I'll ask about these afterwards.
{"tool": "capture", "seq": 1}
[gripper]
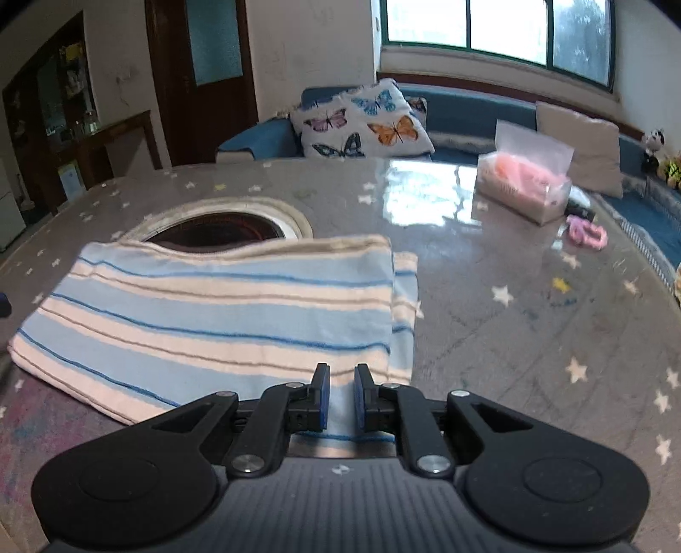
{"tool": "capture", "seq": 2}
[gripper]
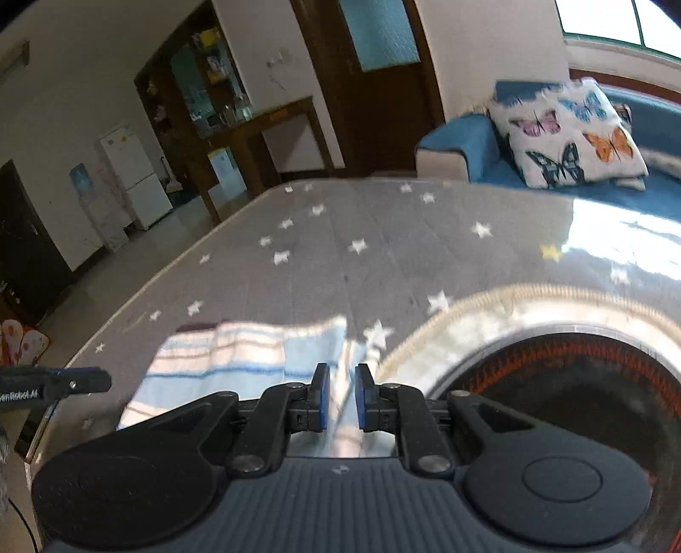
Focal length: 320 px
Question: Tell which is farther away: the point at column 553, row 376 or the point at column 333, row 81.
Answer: The point at column 333, row 81 is farther.

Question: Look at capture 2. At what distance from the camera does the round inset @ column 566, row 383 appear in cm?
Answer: That's 16.4cm.

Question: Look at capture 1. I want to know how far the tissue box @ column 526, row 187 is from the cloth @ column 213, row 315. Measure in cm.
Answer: Straight line: 38.3cm.

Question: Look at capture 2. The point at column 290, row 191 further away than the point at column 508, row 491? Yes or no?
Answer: Yes.

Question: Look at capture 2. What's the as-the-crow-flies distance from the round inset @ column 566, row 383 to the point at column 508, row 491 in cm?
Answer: roughly 17.1cm

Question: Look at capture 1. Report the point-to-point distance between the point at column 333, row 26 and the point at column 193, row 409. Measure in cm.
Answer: About 205.7cm.

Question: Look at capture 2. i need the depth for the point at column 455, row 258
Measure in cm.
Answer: About 28.8cm from the camera.

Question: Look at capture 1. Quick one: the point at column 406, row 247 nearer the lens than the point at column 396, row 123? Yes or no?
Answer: Yes.

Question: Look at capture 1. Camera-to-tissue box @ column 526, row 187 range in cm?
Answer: Roughly 33.5cm from the viewpoint.

